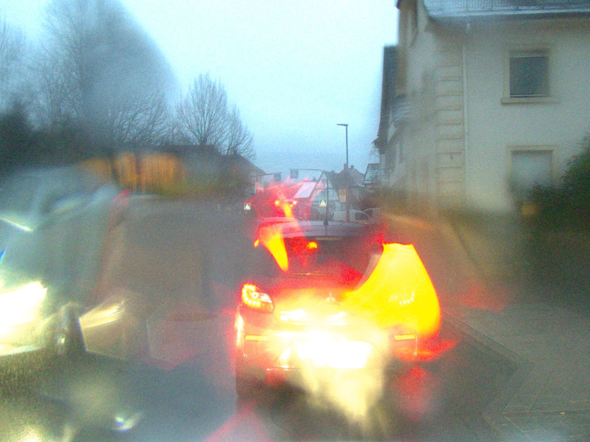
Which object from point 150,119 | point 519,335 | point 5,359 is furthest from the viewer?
point 150,119

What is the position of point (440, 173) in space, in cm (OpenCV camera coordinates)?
(404, -126, 1677)

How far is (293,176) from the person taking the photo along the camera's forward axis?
63441 mm

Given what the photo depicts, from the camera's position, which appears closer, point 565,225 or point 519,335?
point 519,335

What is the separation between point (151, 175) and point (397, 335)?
30.3m

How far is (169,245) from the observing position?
27.0 metres

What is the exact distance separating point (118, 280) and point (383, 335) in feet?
17.7

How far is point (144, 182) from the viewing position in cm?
2783

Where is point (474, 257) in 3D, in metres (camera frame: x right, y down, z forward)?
(4.32, 0.83, 14.60)

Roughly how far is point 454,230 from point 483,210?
921 mm

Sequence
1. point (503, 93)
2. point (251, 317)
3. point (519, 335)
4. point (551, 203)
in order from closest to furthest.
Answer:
1. point (251, 317)
2. point (519, 335)
3. point (551, 203)
4. point (503, 93)

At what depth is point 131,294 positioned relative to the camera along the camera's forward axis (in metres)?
9.72

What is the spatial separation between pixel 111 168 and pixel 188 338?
2303 cm

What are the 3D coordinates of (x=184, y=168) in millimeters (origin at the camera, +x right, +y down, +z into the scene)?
(-6937, -3140, 38305)

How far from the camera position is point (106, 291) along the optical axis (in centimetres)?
799

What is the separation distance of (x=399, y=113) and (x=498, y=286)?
14310 millimetres

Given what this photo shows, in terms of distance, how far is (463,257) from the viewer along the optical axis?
1472 centimetres

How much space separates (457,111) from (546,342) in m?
10.4

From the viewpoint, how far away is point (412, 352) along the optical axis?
4793mm

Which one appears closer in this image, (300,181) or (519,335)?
(519,335)

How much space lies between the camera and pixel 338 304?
486 centimetres

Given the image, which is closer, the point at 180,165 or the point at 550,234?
the point at 550,234

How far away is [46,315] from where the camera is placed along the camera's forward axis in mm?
6344
